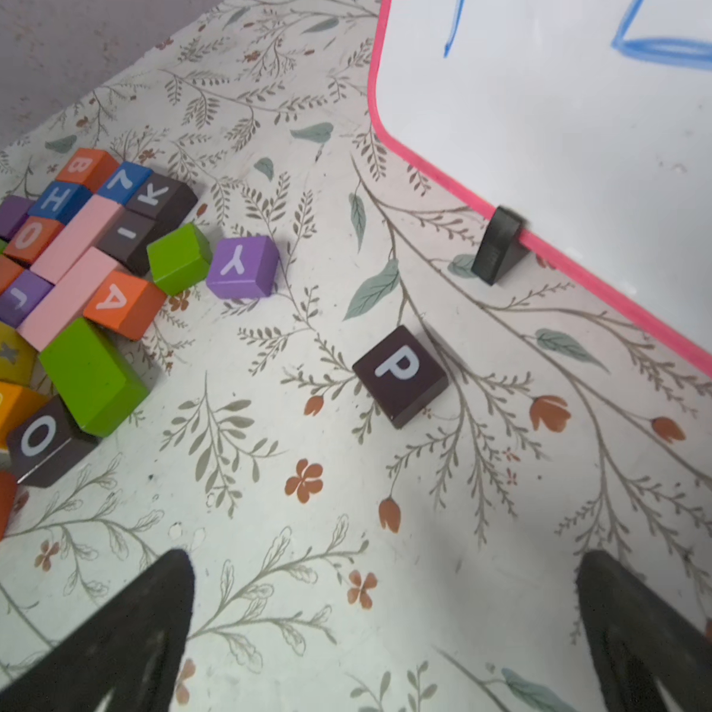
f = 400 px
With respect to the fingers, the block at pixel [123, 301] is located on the left.
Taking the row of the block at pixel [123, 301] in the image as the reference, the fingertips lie below it.
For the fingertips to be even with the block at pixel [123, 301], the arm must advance 14.2 centimeters.
